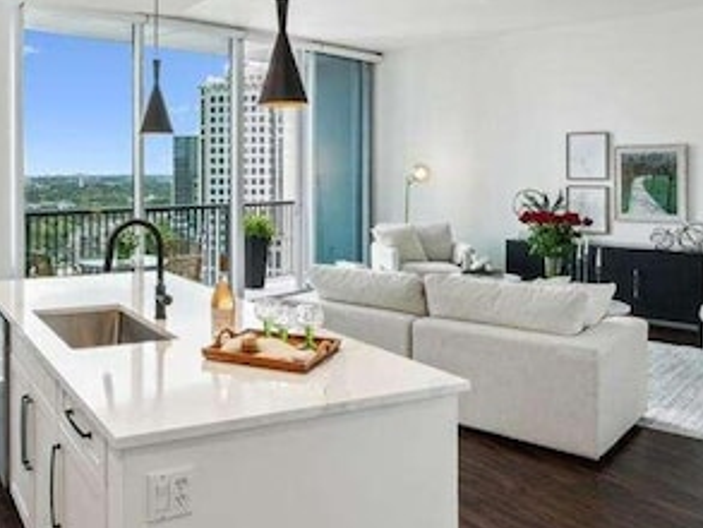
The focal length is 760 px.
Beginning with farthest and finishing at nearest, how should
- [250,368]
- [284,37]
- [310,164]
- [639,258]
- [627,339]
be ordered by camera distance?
[310,164] → [639,258] → [627,339] → [284,37] → [250,368]

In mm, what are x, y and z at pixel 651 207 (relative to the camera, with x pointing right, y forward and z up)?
(2762, 7824, 555)

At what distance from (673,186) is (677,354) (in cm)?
190

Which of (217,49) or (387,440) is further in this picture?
(217,49)

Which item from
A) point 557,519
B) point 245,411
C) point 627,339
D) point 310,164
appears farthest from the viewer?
point 310,164

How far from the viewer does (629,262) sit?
7.48 m

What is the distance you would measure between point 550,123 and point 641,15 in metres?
1.31

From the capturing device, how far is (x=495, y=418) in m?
4.30

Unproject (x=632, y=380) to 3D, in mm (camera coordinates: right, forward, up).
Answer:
(1461, 4466, -615)

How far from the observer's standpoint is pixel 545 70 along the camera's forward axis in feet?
27.5

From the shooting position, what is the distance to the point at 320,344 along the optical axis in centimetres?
240

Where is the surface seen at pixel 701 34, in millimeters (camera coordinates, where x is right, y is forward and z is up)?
(3059, 7399, 2073)

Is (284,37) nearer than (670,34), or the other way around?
(284,37)

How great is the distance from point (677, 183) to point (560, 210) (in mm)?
1093

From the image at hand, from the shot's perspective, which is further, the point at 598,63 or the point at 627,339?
the point at 598,63

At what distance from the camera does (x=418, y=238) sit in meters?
8.29

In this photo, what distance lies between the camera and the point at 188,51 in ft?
23.8

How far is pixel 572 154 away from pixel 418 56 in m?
2.26

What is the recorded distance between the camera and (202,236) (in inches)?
294

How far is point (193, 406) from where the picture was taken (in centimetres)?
186

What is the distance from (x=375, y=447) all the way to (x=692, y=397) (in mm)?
3815

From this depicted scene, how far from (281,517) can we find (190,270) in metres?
5.25

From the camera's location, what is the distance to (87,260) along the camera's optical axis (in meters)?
6.32
